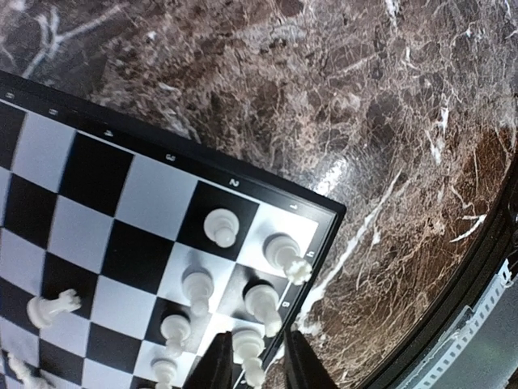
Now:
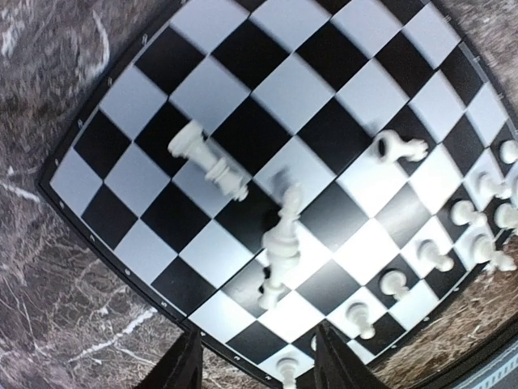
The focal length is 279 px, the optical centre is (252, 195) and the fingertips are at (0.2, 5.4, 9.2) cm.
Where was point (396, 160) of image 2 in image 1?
[63, 315]
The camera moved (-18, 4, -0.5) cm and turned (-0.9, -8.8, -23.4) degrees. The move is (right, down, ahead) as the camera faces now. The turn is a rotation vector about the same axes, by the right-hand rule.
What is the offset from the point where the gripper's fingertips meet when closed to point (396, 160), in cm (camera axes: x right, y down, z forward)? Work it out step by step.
In image 1: (63, 315)
Lens distortion: too large to triangulate
Depth by eye: about 14.2 cm
Right of the camera: about 8.2 cm
Down from the camera: about -2.0 cm
Offset = (right, down, depth) - fingertips = (8.2, -2.0, 14.2) - (0.2, 5.4, 9.2) = (8.0, -7.4, 5.0) cm
Would closing now pinch that exact spot? no
